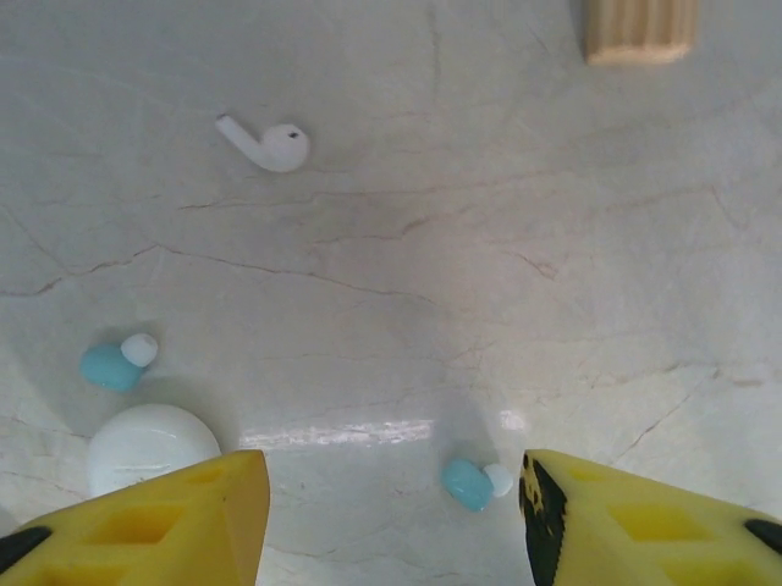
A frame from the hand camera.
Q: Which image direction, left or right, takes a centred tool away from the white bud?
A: Right
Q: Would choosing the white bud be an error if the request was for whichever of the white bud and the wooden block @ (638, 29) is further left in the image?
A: No
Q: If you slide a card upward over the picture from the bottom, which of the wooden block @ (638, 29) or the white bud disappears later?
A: The wooden block
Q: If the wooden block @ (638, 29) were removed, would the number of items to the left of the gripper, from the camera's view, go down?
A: No
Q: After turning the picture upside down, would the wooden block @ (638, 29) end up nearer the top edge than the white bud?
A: No
